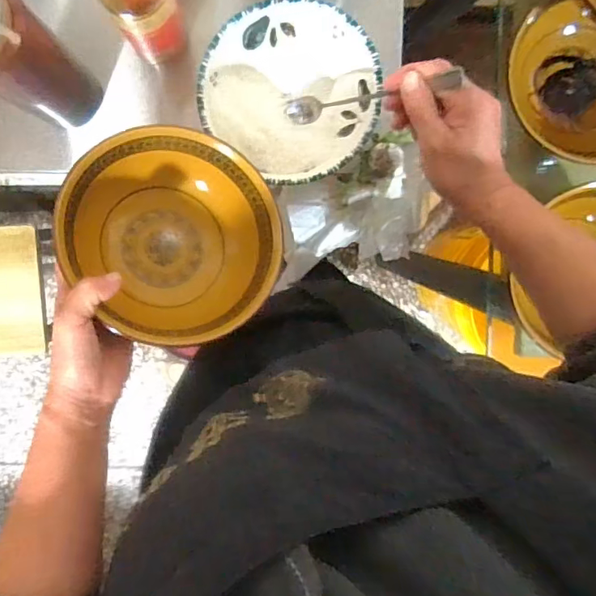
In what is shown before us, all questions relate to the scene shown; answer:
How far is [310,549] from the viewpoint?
0.204 meters

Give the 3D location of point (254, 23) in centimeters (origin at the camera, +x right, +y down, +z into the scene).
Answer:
(-4.4, -27.6, 48.3)

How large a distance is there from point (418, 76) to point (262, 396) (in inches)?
10.65

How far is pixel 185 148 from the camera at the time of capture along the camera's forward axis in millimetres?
437

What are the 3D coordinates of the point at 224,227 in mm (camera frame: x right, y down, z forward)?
(-73, -69, 478)

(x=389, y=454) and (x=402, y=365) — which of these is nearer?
(x=389, y=454)

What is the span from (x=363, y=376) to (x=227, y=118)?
12.00 inches

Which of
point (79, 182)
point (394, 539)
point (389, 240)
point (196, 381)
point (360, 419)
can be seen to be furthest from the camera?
point (389, 240)

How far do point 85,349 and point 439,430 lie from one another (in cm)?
25.0

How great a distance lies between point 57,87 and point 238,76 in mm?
184

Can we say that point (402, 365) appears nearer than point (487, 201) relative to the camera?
Yes

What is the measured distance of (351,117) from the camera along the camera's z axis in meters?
0.523

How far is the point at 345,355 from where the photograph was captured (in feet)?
1.118

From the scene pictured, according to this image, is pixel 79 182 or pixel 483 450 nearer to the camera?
pixel 483 450

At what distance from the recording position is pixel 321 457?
25.3cm

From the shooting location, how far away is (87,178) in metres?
0.395

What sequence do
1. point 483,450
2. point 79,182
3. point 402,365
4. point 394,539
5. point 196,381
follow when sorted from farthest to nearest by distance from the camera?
point 196,381
point 79,182
point 402,365
point 483,450
point 394,539

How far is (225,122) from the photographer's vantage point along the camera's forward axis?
48.4cm

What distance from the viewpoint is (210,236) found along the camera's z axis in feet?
1.560

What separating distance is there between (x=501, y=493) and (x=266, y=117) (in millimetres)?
400

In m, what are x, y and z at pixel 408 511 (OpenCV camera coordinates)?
(0.040, 0.080, 0.212)

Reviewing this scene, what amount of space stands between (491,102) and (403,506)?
11.91 inches

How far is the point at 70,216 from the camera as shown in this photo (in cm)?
38.9
